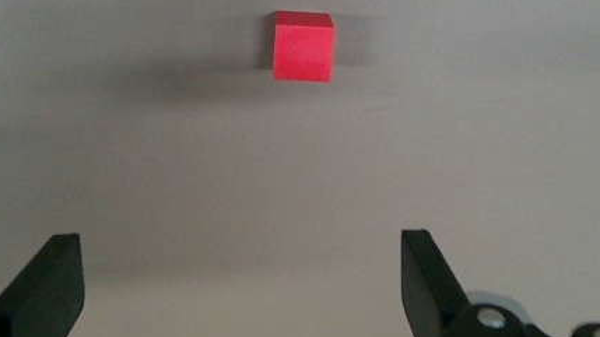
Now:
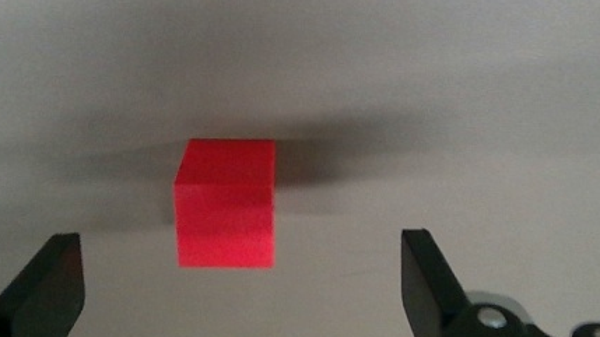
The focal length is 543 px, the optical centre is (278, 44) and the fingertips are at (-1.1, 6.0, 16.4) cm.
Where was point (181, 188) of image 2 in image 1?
[279, 27]
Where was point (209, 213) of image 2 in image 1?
[294, 44]
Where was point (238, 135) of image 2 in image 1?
[307, 9]
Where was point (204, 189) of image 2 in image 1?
[292, 29]
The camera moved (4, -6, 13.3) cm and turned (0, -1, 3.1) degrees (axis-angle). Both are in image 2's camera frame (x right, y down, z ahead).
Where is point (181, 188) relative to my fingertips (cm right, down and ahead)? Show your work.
Same point in image 1: (279, 27)
Lens distortion: small
Corrected for the turn = (279, 27) rotated by (0, 1, -3.1) degrees = (288, 27)
Shift in y = 27 − 188 = -161 px
Pixels from centre = 27 − 44 = -17 px
Depth = (focal length × move down − pixels from centre × move ahead) / shift = (543 × (-6) − (-17) × 13.3) / (-161) = (-3258 − (-226.1)) / (-161) = -3031.9 / (-161) = 18.8 cm
Right of the camera = (x − centre x) × depth / focal length = (181 − 278) × 18.8 / 543 = -3.4 cm
Down from the camera = (y − centre y) × depth / focal length = (188 − 44) × 18.8 / 543 = 5.0 cm
Offset = (right, down, depth) − fingertips = (-3.4, 5.0, 18.8) − (-1.1, 6.0, 16.4) = (-2.3, -1.0, 2.4) cm
Would closing now pinch that exact spot? no
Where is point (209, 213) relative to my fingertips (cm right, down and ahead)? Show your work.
Same point in image 1: (294, 44)
Lens distortion: small
Corrected for the turn = (294, 44) rotated by (0, 1, -3.1) degrees = (303, 43)
Shift in y = 43 − 213 = -170 px
Pixels from centre = 43 − 44 = -1 px
Depth = (focal length × move down − pixels from centre × move ahead) / shift = (543 × (-6) − (-1) × 13.3) / (-170) = (-3258 − (-13.3)) / (-170) = -3244.7 / (-170) = 19.1 cm
Right of the camera = (x − centre x) × depth / focal length = (209 − 278) × 19.1 / 543 = -2.4 cm
Down from the camera = (y − centre y) × depth / focal length = (213 − 44) × 19.1 / 543 = 5.9 cm
Offset = (right, down, depth) − fingertips = (-2.4, 5.9, 19.1) − (-1.1, 6.0, 16.4) = (-1.3, -0.1, 2.7) cm
Would closing now pinch that exact spot? no
